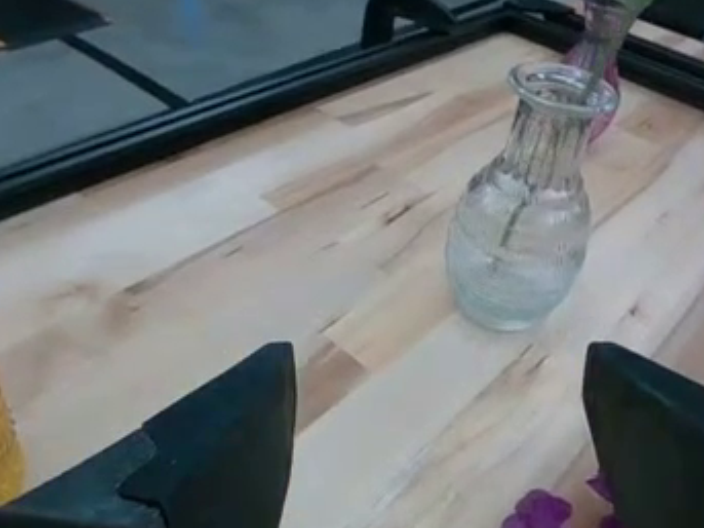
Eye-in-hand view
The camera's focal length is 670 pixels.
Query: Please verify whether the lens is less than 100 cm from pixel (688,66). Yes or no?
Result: yes
